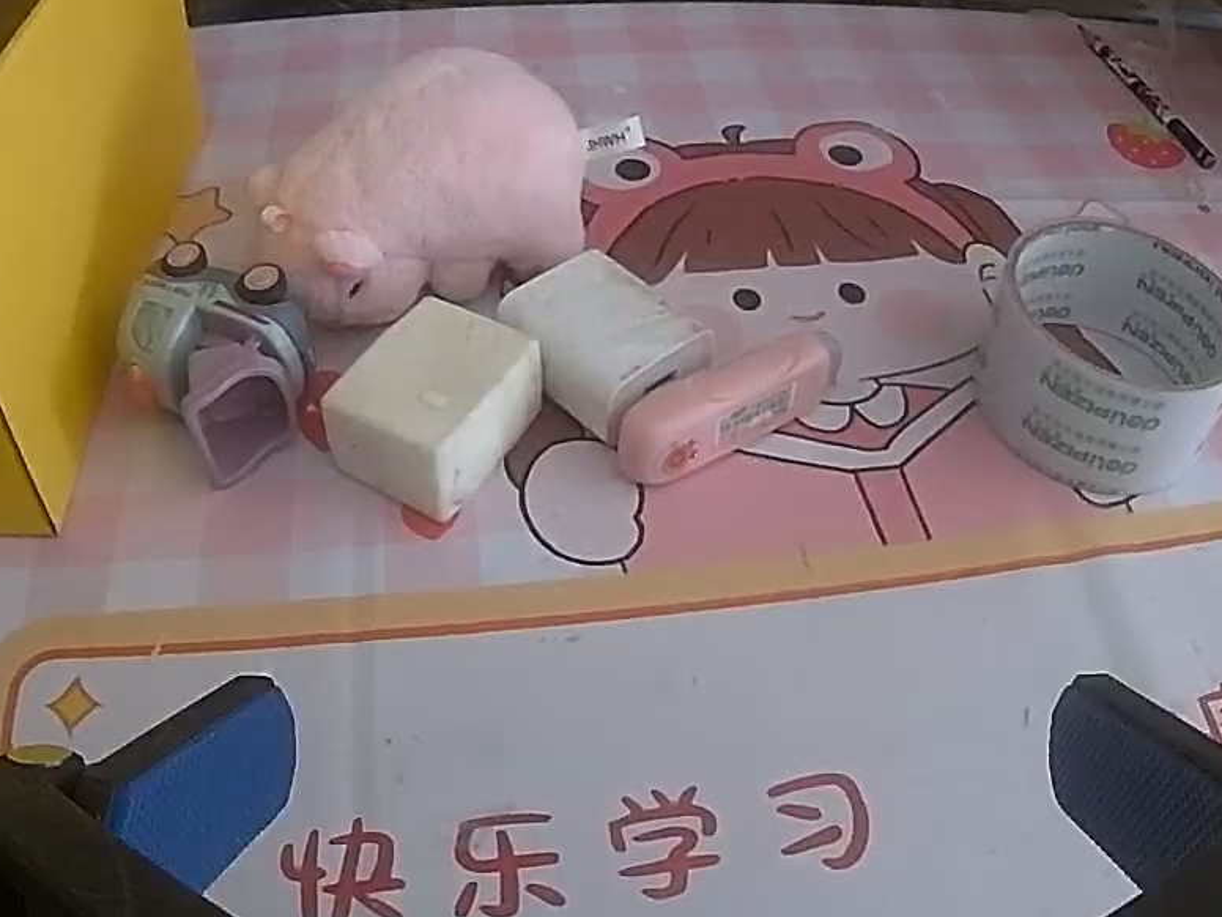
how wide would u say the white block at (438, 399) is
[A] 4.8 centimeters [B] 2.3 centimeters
A
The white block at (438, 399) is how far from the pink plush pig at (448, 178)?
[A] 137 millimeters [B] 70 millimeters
B
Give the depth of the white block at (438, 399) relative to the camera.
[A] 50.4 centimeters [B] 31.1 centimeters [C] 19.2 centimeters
B
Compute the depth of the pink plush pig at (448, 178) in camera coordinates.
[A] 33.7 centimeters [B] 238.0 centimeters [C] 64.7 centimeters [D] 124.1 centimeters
A
